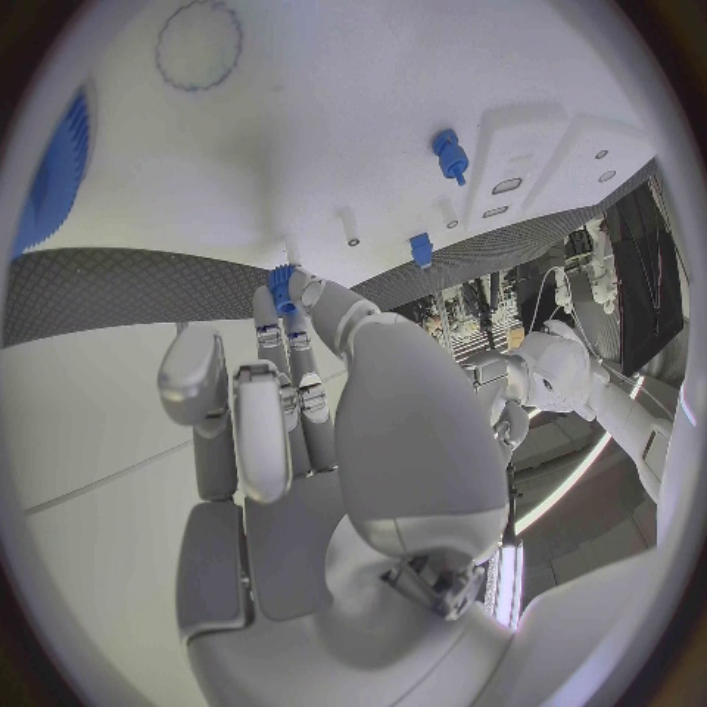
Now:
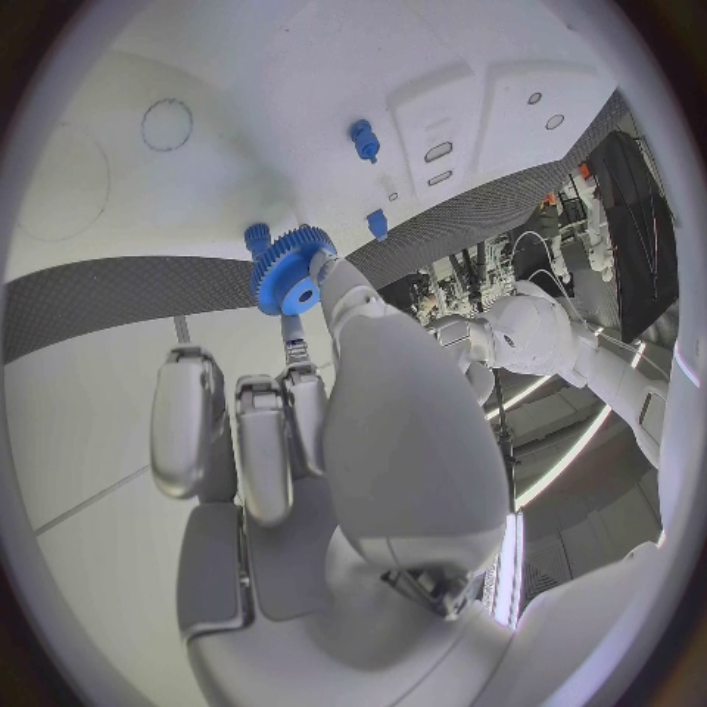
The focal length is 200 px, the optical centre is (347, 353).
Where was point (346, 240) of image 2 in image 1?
[377, 260]
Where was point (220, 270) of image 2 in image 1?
[234, 277]
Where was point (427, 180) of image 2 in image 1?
[484, 211]
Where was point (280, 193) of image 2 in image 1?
[330, 195]
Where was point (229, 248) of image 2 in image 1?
[248, 252]
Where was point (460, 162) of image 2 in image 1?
[518, 199]
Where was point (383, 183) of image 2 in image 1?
[441, 206]
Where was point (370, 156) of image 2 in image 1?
[457, 176]
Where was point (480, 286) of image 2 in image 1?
[492, 315]
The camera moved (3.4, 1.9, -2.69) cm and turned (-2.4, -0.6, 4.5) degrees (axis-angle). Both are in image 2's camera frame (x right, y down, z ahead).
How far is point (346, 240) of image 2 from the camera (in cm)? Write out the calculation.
Same point in image 1: (377, 260)
Lens distortion: too large to triangulate
Depth by eye: about 23.8 cm
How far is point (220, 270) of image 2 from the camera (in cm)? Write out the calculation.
Same point in image 1: (234, 277)
Lens distortion: too large to triangulate
Depth by eye: about 18.4 cm
